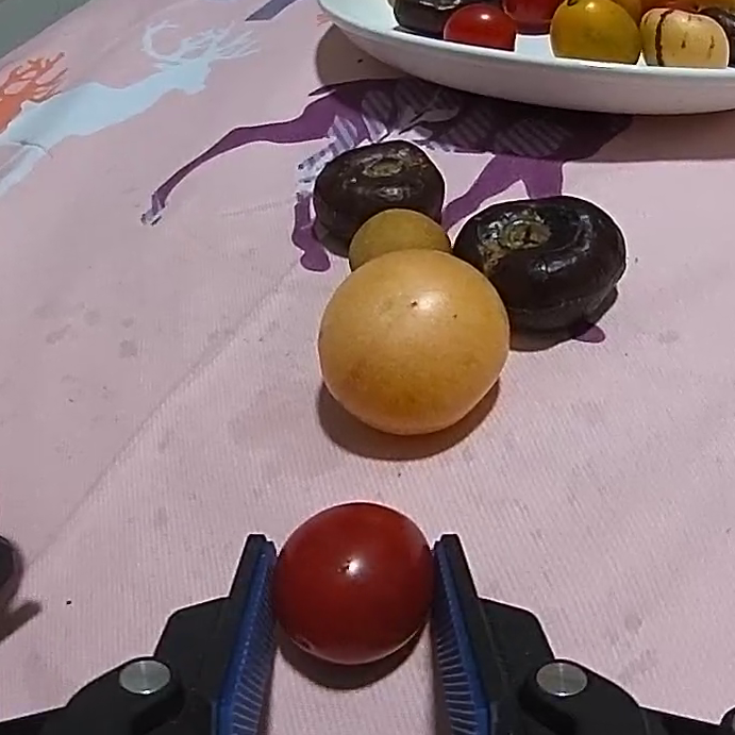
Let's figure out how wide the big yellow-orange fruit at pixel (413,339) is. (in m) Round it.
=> Best guess: 0.04 metres.
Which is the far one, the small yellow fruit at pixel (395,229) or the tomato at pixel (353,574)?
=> The small yellow fruit.
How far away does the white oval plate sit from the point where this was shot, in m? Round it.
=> Roughly 0.20 metres.
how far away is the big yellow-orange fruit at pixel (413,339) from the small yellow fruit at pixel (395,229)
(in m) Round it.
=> Straight line: 0.05 metres.
